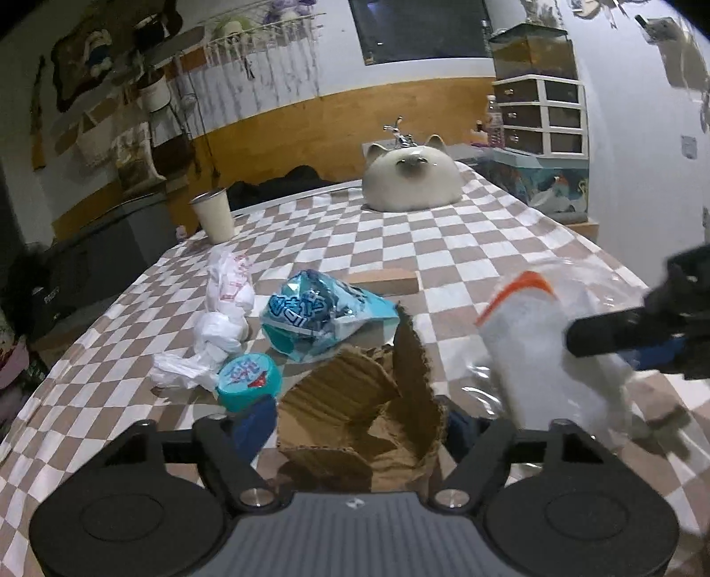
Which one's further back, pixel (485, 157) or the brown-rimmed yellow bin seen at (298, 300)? This image doesn't seem to have a brown-rimmed yellow bin in it.
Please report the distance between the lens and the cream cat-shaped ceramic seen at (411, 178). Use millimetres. 493 mm
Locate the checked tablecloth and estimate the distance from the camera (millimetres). (466, 240), 380 mm
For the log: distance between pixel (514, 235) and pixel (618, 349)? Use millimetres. 297 mm
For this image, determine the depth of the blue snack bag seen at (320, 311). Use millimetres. 230 mm
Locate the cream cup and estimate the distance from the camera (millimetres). (213, 213), 591 mm
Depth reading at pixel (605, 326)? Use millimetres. 113 mm
